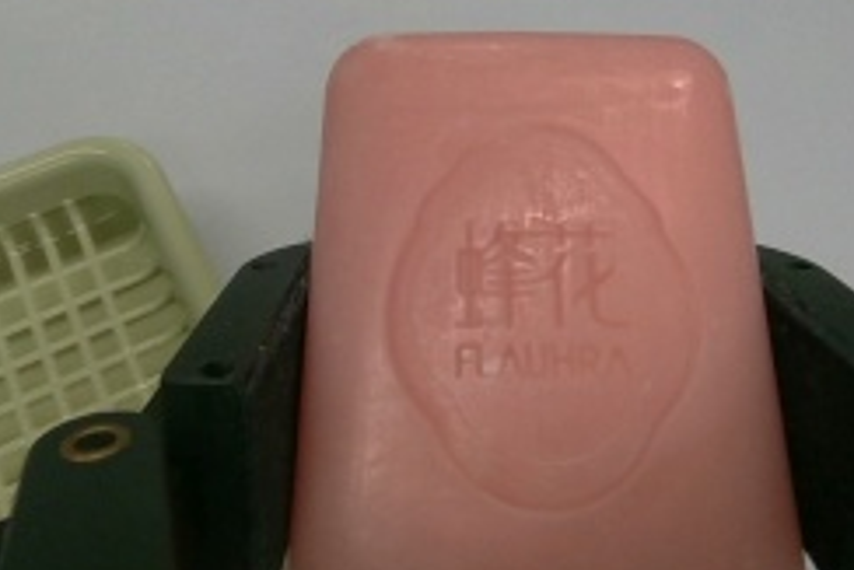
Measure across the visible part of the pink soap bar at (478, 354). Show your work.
True span ≈ 4.9 cm
Opposite edges: (309, 354), (768, 354)
Apparent span = 768 - 309 = 459 px
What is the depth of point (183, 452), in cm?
6.9
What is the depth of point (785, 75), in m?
0.257
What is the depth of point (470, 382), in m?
0.077
